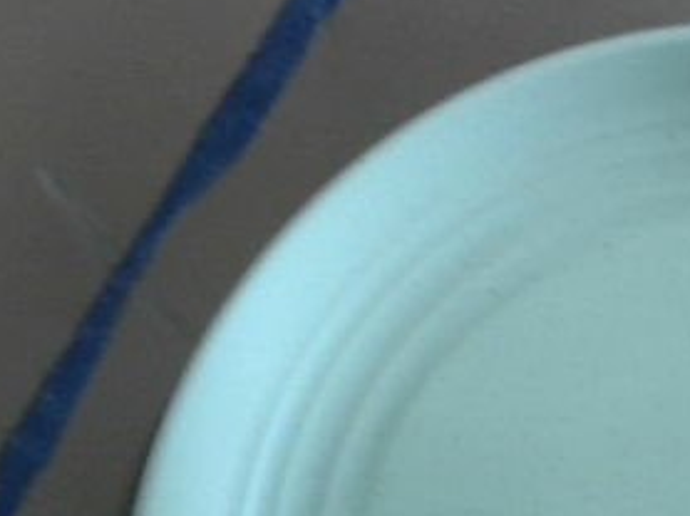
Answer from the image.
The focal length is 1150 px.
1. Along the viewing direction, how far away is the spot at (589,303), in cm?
Roughly 22.9 cm from the viewpoint.
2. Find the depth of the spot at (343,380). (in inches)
9.0 in or so.
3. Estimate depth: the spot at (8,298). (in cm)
It's roughly 25.2 cm from the lens.
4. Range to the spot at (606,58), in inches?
That's 8.1 in.
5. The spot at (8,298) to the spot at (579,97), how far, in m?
Roughly 0.126 m.
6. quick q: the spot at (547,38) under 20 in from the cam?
Yes.
